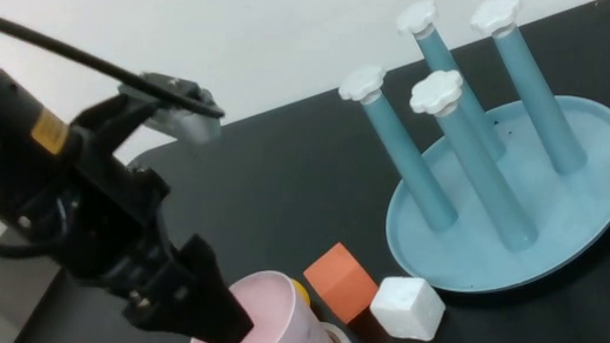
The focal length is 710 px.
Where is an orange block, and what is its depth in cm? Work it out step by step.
Position in the image: (342, 282)
Endpoints: (320, 257), (365, 311)
Size in the image = sqrt((365 - 320)**2 + (311 - 257)**2) = 70 px
Physical size ~ 4.3 cm
Depth = focal length * physical size / size in the image = 710 * 4.3 / 70 = 43.6 cm
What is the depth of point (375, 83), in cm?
39.1
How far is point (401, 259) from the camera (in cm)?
45.3
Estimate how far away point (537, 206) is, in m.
0.44
